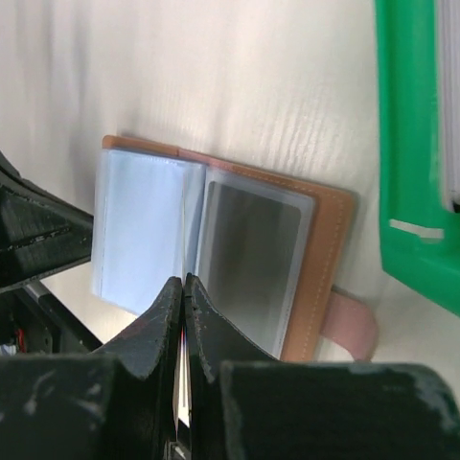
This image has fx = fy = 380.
Depth of the strap from the viewer? Roughly is fine.
149mm.
Is the strap small enough across to fit a 10mm opening?
No.
